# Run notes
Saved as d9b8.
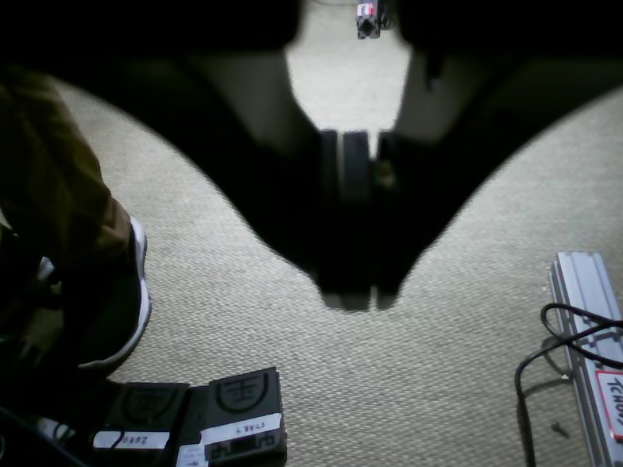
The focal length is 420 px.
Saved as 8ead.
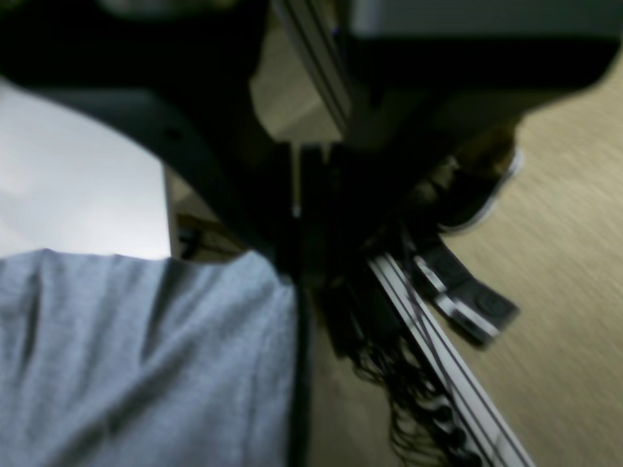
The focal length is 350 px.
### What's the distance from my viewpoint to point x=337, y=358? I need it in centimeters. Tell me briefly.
Maybe 86.4 centimetres.

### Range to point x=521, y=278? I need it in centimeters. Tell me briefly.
79.1 centimetres, roughly.

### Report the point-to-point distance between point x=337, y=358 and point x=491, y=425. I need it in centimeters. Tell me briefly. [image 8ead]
~34.0 centimetres

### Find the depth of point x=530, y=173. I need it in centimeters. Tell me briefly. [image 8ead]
91.9 centimetres or so.

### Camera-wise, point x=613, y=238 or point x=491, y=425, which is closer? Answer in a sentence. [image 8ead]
Point x=491, y=425 is closest.

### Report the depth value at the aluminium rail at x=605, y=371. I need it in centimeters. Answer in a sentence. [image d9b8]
I'd estimate 49.7 centimetres.

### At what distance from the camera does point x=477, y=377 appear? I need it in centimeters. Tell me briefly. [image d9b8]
About 55.2 centimetres.

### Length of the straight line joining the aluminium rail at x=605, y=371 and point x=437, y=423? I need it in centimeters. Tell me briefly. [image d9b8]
~21.3 centimetres

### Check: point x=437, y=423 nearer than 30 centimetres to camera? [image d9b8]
no

